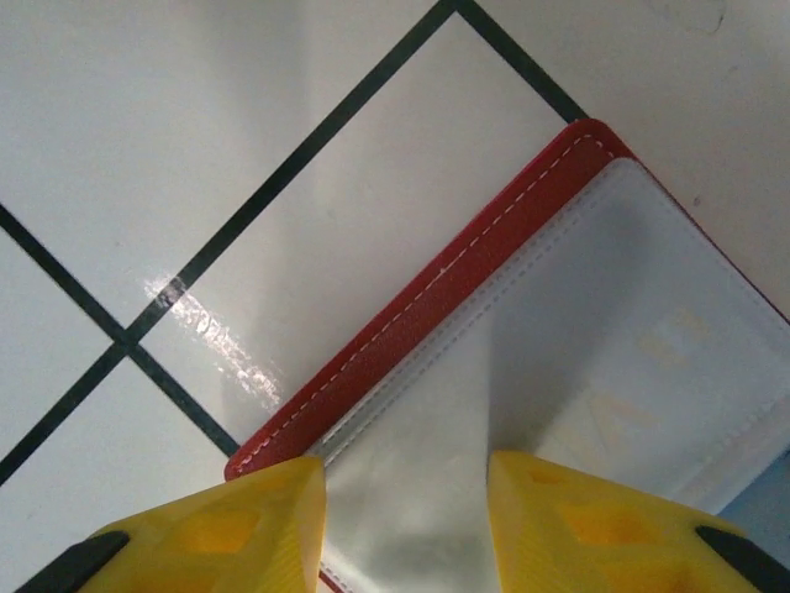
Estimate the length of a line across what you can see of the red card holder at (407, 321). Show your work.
Actual size: about 10.6 cm
Edge pixels: (225, 473), (613, 133)
Size in the image = sqrt((613 - 225)^2 + (473 - 133)^2) = 516 px
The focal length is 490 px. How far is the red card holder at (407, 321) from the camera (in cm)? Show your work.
Depth = focal length * actual size / size in the image = 490 * 10.6 / 516 = 10.1 cm
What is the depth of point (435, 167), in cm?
9.9
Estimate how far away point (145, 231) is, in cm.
10.3
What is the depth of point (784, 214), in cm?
9.5
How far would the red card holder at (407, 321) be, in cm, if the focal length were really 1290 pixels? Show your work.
Depth = focal length * actual size / size in the image = 1290 * 10.6 / 516 = 26.5 cm
